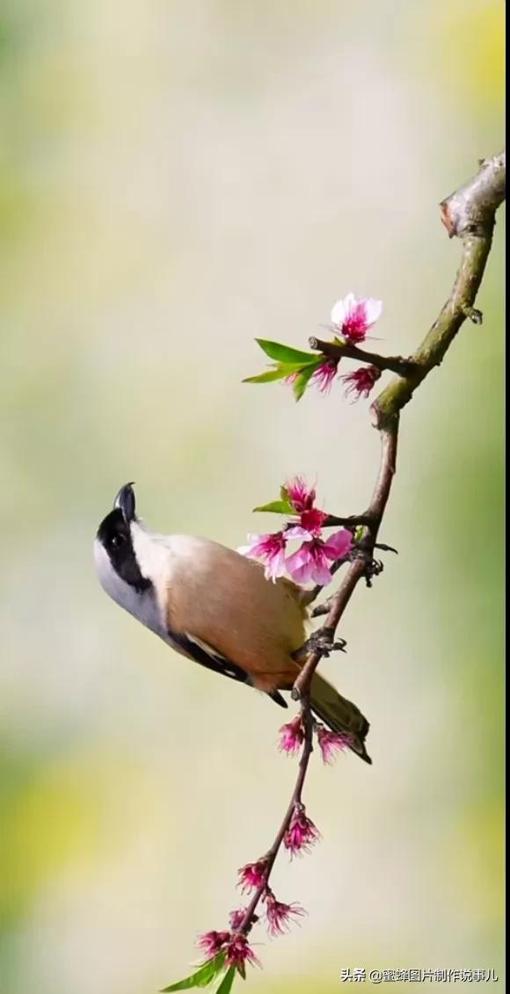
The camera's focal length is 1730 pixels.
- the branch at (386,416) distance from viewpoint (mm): 781
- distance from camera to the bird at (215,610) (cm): 78.7
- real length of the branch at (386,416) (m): 0.389
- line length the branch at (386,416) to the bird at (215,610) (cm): 11.7
